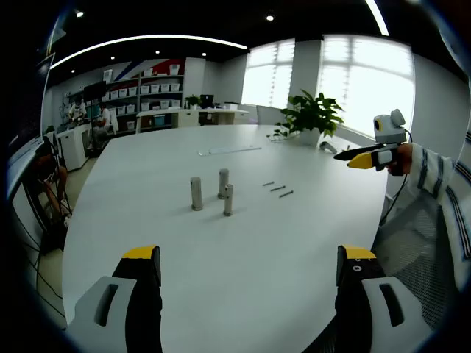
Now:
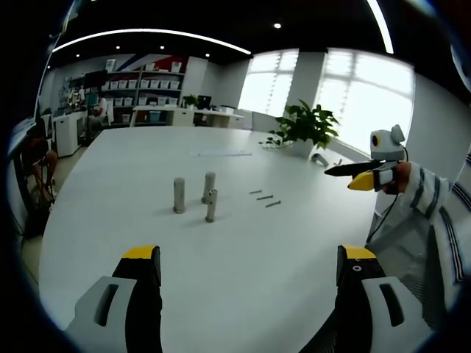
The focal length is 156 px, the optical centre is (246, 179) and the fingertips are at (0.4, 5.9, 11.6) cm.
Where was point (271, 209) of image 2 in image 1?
[285, 199]
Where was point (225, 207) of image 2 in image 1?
[240, 200]
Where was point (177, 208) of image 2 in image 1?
[195, 206]
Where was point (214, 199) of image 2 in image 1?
[230, 194]
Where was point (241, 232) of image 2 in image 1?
[258, 223]
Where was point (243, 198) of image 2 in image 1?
[257, 190]
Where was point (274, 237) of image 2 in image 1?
[289, 226]
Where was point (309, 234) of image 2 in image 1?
[322, 221]
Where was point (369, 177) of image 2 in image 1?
[366, 157]
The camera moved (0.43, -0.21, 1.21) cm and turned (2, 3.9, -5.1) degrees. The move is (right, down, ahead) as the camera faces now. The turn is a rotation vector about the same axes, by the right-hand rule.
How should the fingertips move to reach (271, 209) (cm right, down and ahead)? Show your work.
Same point in image 1: (285, 199)
Lens distortion: small
With the camera's turn undone = (285, 199) rotated by (-2, -3.9, 5.1) degrees = (272, 207)
Shift in y = 207 - 209 = -2 px, too small to triangulate
Depth by eye ≈ 34.9 cm
Right of the camera ≈ 5.8 cm
Down from the camera ≈ 6.9 cm
Offset = (right, down, depth) - fingertips = (5.8, 6.9, 34.9) - (0.4, 5.9, 11.6) = (5.4, 1.0, 23.3) cm
Between the fingers? no
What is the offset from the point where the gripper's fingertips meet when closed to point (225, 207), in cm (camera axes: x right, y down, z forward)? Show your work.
Same point in image 1: (240, 200)
Lens distortion: small
With the camera's turn undone = (240, 200) rotated by (-2, -3.9, 5.1) degrees = (227, 205)
Shift in x = 227 - 225 = 2 px, too small to triangulate
Depth by eye ≈ 32.2 cm
Right of the camera = (x - centre x) * depth / focal length = (225 - 246) * 32.2 / 156 = -4.3 cm
Down from the camera = (y - centre y) * depth / focal length = (207 - 179) * 32.2 / 156 = 5.8 cm
Offset = (right, down, depth) - fingertips = (-4.3, 5.8, 32.2) - (0.4, 5.9, 11.6) = (-4.7, -0.1, 20.6) cm
Between the fingers? no
